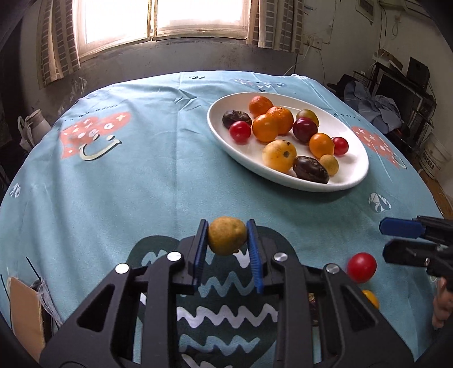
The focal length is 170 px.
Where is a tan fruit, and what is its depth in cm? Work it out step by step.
Position in the image: (227, 239)
Opposite edges: (227, 216), (227, 256)
Apparent size = 256 - 216 = 40 px
True size ≈ 2.6 cm
Depth = focal length × true size / apparent size = 170 × 2.6 / 40 = 11.1 cm
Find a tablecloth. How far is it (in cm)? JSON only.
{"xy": [141, 184], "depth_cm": 17.5}
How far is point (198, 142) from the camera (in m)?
0.230
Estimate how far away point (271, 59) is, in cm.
88.9
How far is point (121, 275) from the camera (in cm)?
5.8
